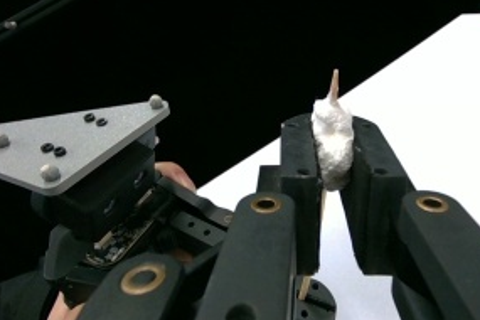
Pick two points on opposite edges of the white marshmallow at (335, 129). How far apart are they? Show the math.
True size ≈ 1.1 cm
Endpoints: (313, 134), (353, 127)
Apparent size = √((353 - 313)² + (134 - 127)²) = 41 px
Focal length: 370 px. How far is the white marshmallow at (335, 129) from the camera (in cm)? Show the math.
Depth = focal length × true size / apparent size = 370 × 1.1 / 41 = 9.9 cm
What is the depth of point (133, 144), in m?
0.173
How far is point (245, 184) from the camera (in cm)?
43.1
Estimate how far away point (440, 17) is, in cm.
129.5
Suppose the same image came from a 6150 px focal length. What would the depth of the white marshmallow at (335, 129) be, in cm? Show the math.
Depth = focal length × true size / apparent size = 6150 × 1.1 / 41 = 165.0 cm
